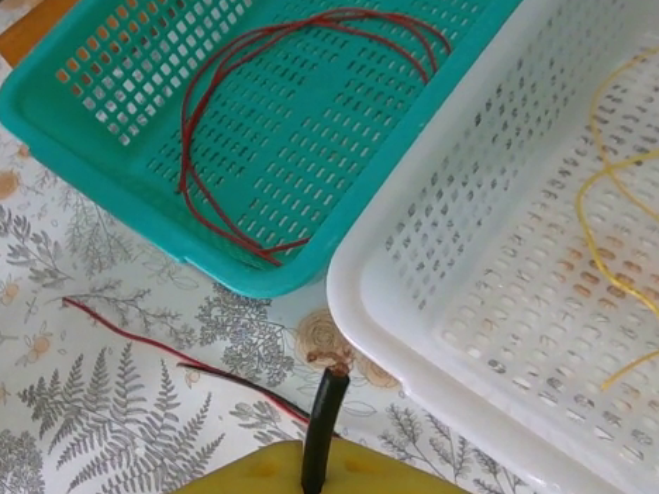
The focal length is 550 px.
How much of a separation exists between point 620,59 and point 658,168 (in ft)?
0.284

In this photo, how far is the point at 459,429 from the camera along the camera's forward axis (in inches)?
8.67

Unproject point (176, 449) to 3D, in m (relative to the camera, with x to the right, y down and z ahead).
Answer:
(-0.097, 0.128, 0.340)

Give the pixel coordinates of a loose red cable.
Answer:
(130, 335)

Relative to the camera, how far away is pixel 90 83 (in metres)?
0.390

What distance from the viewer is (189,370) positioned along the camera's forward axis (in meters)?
0.360

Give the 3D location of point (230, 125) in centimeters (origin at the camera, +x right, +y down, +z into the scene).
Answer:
(-7.9, -9.6, 43.7)

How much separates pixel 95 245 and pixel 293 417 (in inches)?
8.14

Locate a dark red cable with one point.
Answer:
(328,20)

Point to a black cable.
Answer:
(323, 427)

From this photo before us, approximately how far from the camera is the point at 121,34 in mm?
394

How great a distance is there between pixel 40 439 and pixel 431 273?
0.927 feet

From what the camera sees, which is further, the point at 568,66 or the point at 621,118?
the point at 621,118

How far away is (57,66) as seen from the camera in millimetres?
367

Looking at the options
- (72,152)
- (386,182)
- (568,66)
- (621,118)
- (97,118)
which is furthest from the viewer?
(97,118)

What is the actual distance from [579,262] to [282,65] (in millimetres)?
270

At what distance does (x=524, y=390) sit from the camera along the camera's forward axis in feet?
1.037

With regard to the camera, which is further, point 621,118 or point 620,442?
point 621,118

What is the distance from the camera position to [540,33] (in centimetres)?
30.6

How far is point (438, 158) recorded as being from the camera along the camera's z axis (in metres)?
0.279
